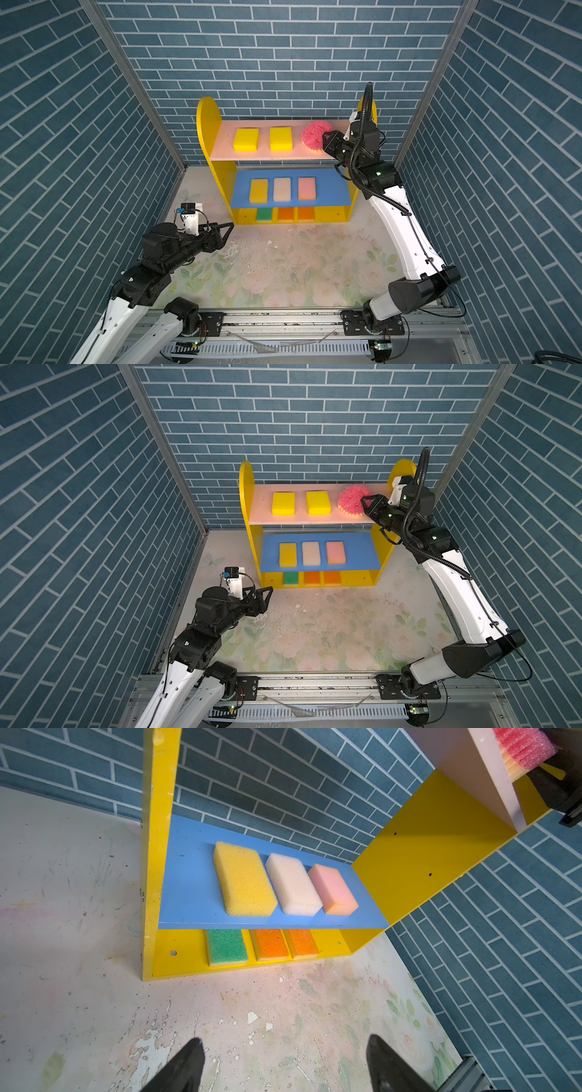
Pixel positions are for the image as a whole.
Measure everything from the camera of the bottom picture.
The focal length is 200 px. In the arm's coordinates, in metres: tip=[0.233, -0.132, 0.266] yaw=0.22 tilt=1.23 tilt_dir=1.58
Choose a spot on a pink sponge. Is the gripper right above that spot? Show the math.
Pink sponge: at (334, 890)
Going straight down, the gripper lands at: (180, 1091)
Offset right in the picture ≈ 0.162 m
Offset up in the picture ≈ 0.277 m
Picture right, in the arm's axes = (cos(yaw), sin(yaw)) = (cos(0.22), sin(0.22)) = (0.976, 0.218)
Picture up, in the arm's axes = (-sin(yaw), cos(yaw)) = (-0.218, 0.976)
Move = offset right × picture right + offset up × picture up = 0.162 × (0.976, 0.218) + 0.277 × (-0.218, 0.976) = (0.098, 0.306) m
New position = tip + move = (0.233, -0.132) + (0.098, 0.306) = (0.331, 0.174) m
Distance to move = √(0.098² + 0.306²) = 0.321 m
Lined up (within 0.02 m)? 0.321 ≥ 0.02, so no
